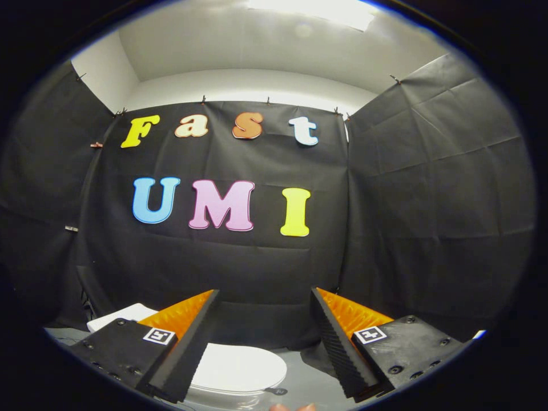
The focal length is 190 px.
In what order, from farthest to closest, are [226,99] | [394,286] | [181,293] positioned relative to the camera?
[226,99] > [181,293] > [394,286]

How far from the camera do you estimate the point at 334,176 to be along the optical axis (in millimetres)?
1086

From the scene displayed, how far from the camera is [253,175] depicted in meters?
1.023

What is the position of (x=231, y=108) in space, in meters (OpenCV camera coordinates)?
(-0.296, -0.799, 1.139)

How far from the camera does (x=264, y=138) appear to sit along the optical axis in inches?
43.13

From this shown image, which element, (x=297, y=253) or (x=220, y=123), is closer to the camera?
(x=297, y=253)

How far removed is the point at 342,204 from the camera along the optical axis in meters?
1.041

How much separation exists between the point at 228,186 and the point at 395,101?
108.1cm

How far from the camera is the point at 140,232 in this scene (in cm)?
84.8

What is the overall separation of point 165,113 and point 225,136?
0.599 meters

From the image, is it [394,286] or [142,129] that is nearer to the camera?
[394,286]

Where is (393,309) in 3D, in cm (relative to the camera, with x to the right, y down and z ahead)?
(53.4, 51.5, 57.5)

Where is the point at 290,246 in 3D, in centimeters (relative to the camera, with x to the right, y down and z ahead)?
(8.8, 24.6, 94.8)

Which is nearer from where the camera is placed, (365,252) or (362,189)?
(365,252)

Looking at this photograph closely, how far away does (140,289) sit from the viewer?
766 mm

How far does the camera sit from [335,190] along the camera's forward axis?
105.8cm

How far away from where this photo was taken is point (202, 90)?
1202 millimetres

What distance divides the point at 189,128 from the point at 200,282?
1.090 meters

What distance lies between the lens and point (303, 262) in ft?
3.074

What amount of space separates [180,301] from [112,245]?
57.6cm

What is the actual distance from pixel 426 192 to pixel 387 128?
18.05 inches

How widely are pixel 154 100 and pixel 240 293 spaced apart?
1834mm

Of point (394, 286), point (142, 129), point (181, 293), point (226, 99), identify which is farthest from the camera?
point (226, 99)
